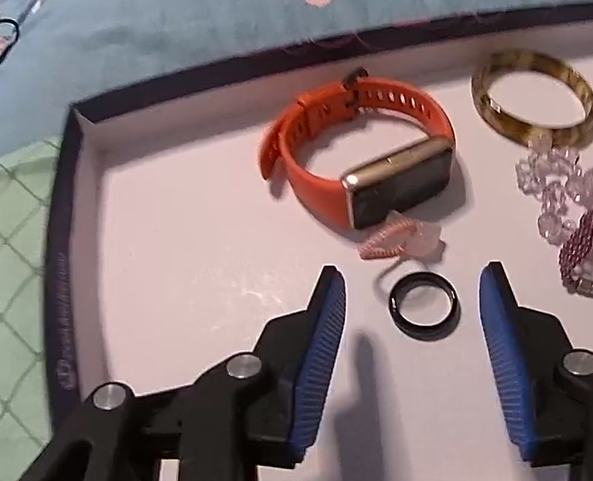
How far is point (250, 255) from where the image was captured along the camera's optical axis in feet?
0.543

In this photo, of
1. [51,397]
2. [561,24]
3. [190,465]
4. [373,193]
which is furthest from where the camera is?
[561,24]

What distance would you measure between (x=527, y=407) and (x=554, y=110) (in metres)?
0.167

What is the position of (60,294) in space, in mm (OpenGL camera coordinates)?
(-78, -20, -137)

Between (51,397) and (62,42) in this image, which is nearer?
(51,397)

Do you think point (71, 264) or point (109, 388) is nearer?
point (109, 388)

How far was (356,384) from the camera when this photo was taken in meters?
0.137

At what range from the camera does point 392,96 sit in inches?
7.24

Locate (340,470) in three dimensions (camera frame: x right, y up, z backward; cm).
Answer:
(0.9, -6.8, -12.4)

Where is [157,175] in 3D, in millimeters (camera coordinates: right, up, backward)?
(-60, 25, -190)

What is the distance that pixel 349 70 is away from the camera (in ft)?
0.635

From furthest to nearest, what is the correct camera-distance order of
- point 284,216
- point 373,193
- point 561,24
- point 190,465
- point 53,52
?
1. point 53,52
2. point 561,24
3. point 284,216
4. point 373,193
5. point 190,465

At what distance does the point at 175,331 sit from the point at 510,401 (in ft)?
0.360

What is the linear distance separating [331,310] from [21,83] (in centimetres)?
37.1

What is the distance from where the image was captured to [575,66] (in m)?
0.202

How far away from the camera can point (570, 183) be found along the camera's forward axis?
15.4cm

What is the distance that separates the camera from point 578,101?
18.7 cm

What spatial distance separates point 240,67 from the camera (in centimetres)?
18.5

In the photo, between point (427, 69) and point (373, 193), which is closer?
point (373, 193)

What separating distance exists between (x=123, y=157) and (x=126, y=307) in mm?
71

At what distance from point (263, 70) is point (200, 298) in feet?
0.319

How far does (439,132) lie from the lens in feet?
0.548

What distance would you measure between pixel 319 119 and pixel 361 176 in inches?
1.93
